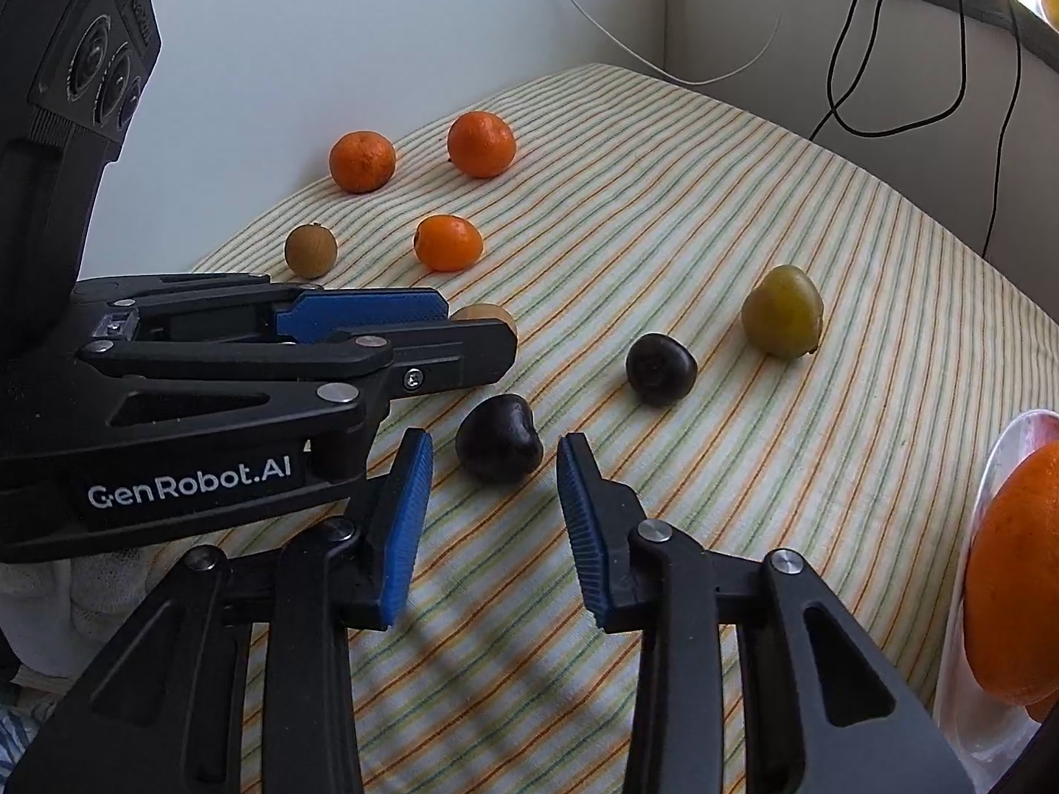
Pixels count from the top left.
Question: In a mirrored copy of this image, which would be further left, the small glossy orange fruit at (447, 244) or the yellow-green fruit at (782, 311)?
Answer: The yellow-green fruit.

Question: Suppose the image were accidentally flipped horizontally. Would the small glossy orange fruit at (447, 244) then show up to the left or right of the yellow-green fruit at (782, 311)?
Answer: Right.

